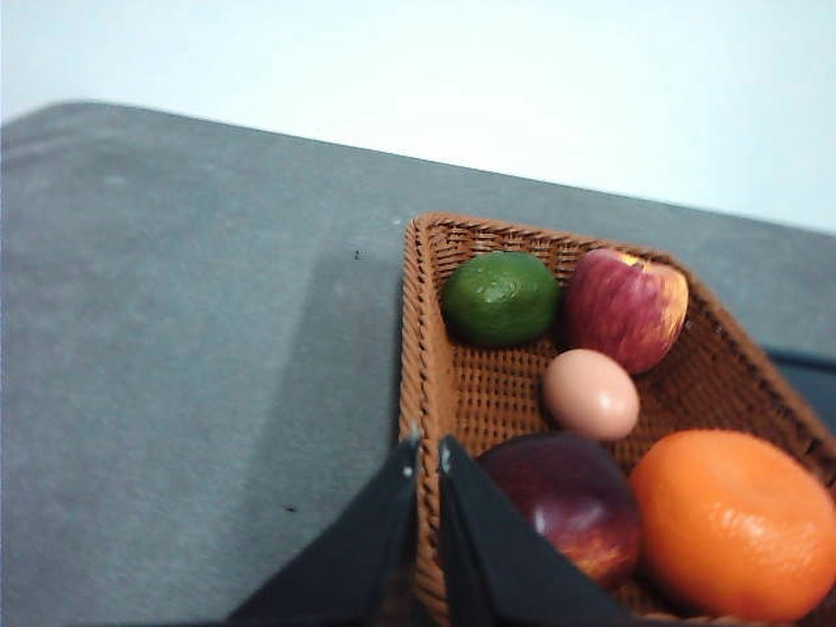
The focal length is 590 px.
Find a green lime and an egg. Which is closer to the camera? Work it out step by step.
Green lime: at (500, 297), depth ≈ 34.0 cm
Egg: at (591, 392), depth ≈ 29.4 cm
Compare the depths: 29.4 < 34.0
Closer to the camera: egg
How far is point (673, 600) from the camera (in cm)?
22.6
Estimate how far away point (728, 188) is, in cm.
75.9
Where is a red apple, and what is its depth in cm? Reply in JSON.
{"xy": [625, 307], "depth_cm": 33.6}
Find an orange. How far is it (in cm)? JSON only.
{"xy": [739, 521], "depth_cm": 20.8}
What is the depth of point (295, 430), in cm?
29.6
